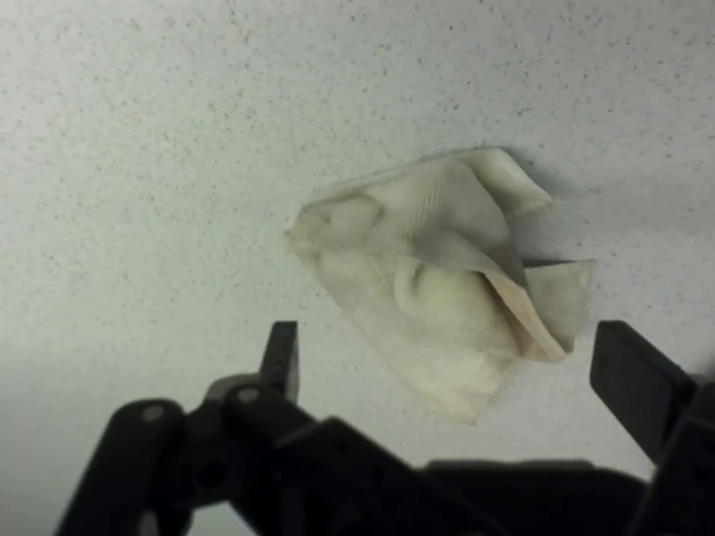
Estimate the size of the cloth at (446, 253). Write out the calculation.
Actual size ~ 14.8 cm
Opposite edges: (379, 173), (534, 360)
Apparent size = sqrt((534 - 379)**2 + (360 - 173)**2) = 243 px
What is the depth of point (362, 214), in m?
0.297
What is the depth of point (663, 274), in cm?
32.3
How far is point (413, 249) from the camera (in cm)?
25.4
